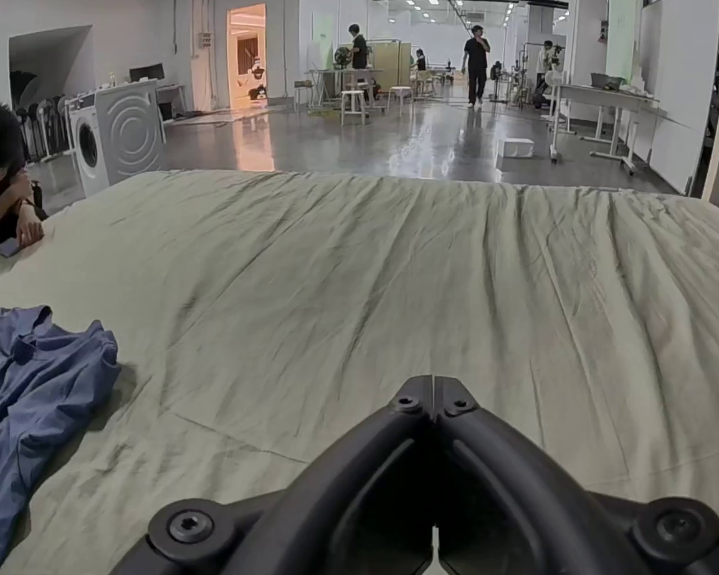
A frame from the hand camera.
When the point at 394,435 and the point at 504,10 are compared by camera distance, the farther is the point at 504,10.
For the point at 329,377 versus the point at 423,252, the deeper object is the point at 423,252.
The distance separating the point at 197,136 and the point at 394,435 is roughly 562.4cm.
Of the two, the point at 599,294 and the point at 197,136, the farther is the point at 197,136.
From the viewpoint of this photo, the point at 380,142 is 346.9cm away.
